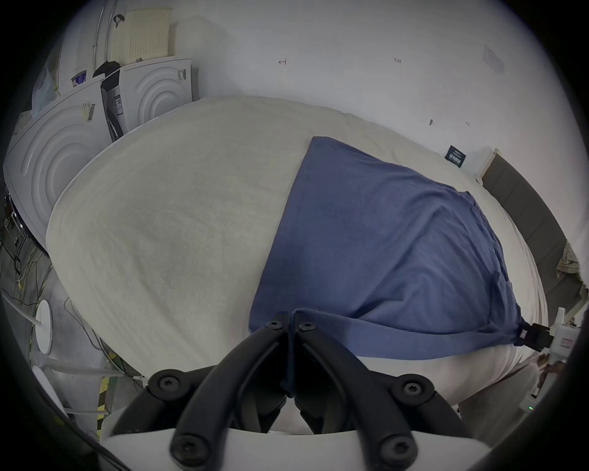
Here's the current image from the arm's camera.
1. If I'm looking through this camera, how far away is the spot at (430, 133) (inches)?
Roughly 30.6 inches.
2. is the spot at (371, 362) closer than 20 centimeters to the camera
Yes.
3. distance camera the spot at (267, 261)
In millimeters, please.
Roughly 181 millimeters.
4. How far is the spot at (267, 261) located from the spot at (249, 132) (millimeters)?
Roughly 364 millimeters.
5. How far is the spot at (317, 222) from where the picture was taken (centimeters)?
Roughly 22.2 centimeters.
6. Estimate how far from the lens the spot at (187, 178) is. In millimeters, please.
Roughly 248 millimeters.
